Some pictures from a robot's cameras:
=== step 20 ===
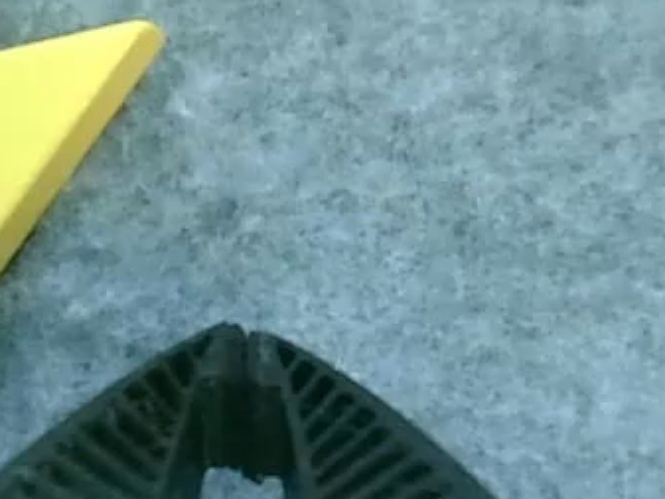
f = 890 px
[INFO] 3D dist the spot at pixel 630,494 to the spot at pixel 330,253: 5.5 cm
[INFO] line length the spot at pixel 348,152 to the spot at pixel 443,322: 2.9 cm
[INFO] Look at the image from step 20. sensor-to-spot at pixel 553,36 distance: 13.7 cm
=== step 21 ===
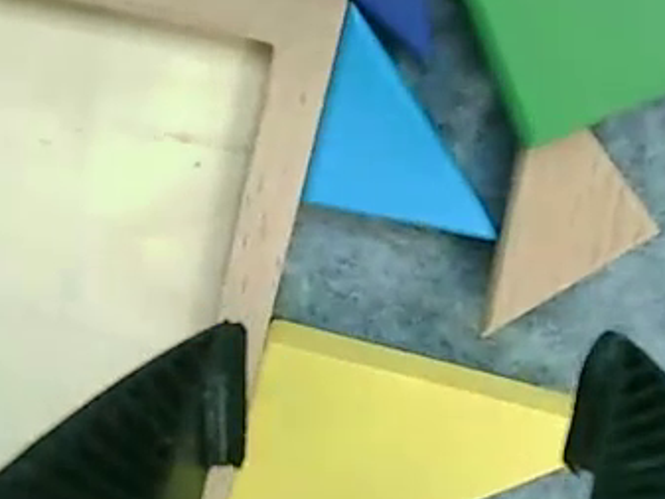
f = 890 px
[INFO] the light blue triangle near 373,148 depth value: 14.2 cm
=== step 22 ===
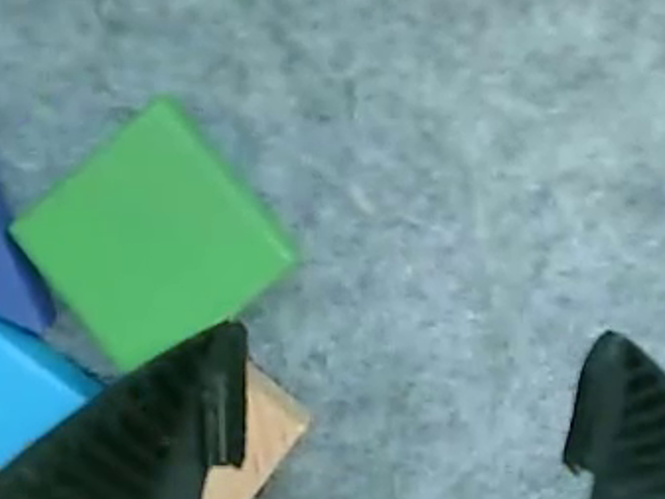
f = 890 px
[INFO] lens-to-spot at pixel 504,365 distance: 16.0 cm
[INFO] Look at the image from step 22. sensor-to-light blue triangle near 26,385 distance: 15.5 cm
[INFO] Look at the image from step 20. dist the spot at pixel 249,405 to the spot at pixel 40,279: 4.4 cm
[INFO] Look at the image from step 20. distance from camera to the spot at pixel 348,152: 13.7 cm
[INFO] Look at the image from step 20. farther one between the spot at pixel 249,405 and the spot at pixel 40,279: the spot at pixel 40,279
